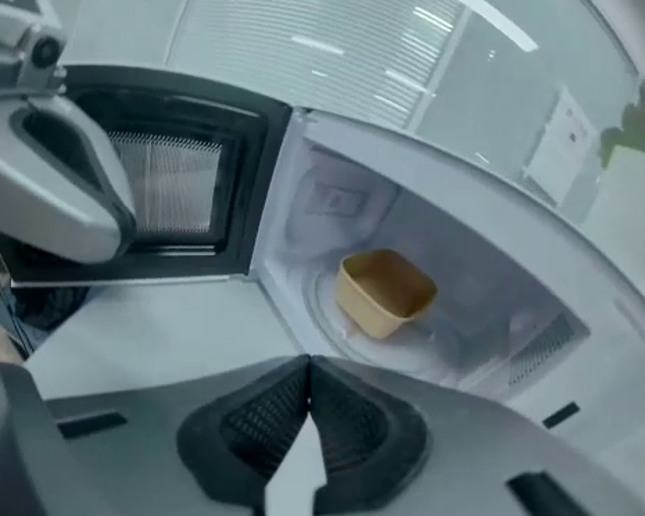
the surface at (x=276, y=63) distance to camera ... 59 centimetres
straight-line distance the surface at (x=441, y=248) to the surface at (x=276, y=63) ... 83 centimetres
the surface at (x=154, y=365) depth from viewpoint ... 17 centimetres
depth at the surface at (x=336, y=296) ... 28 centimetres
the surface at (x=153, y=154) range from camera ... 16 centimetres
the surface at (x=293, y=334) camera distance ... 27 centimetres
